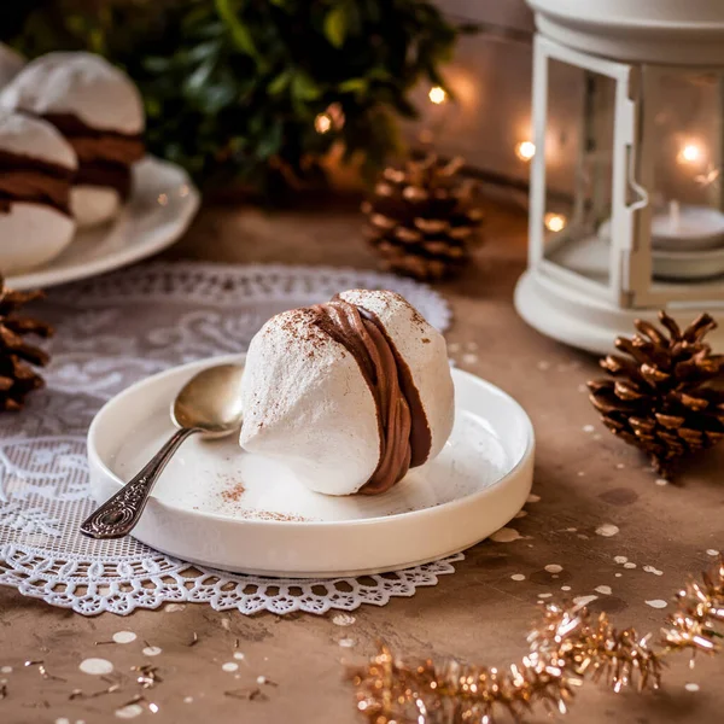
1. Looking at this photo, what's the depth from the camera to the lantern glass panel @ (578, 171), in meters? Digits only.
0.801
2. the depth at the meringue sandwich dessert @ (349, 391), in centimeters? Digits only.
58.2
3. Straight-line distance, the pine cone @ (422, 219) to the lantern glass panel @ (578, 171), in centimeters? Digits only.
8.8
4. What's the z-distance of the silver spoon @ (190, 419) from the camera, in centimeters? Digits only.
65.2
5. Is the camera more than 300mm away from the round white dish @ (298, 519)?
yes
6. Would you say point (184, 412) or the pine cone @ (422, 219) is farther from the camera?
pine cone @ (422, 219)
